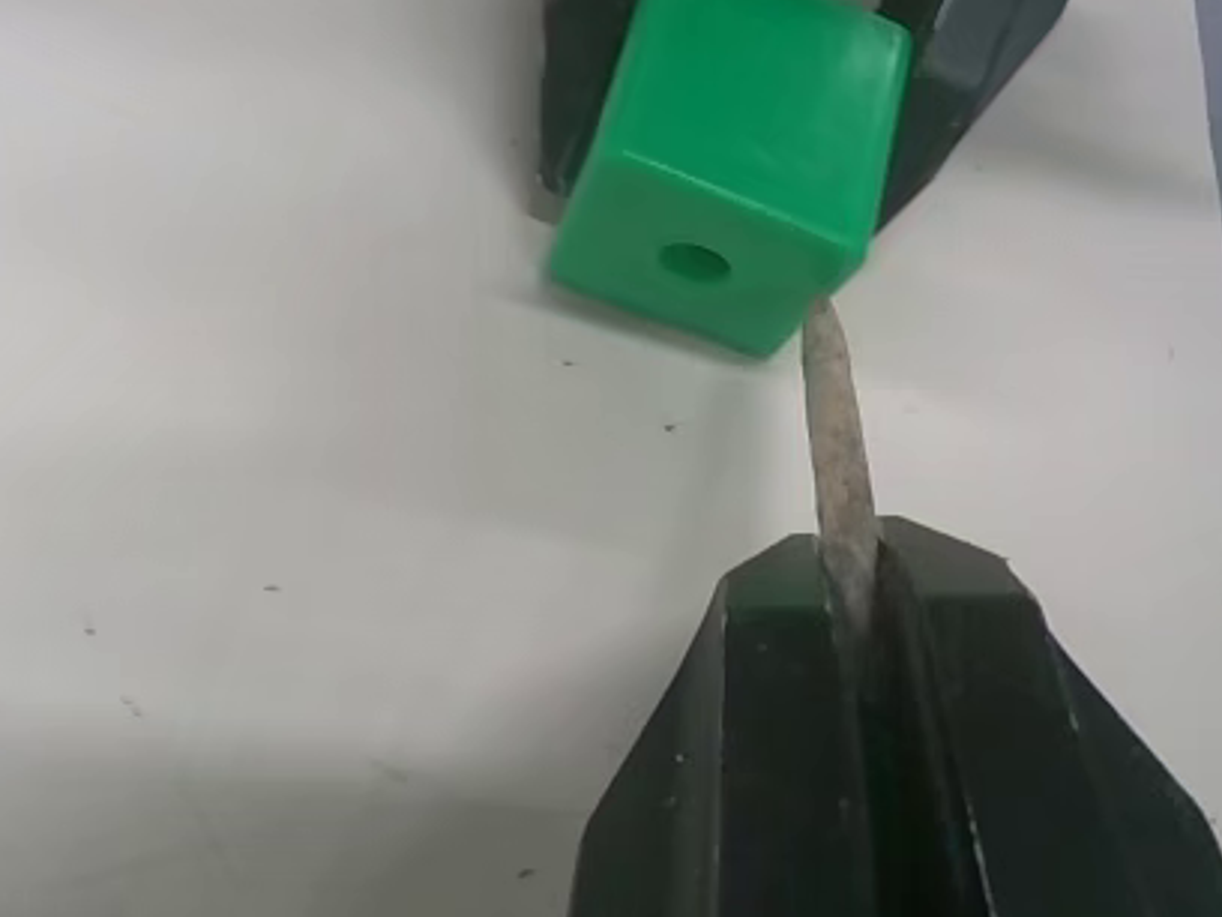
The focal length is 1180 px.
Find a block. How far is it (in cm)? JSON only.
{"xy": [726, 199], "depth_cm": 11.2}
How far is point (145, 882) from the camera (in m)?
0.100
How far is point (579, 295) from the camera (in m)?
0.132
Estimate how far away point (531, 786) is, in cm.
11.2
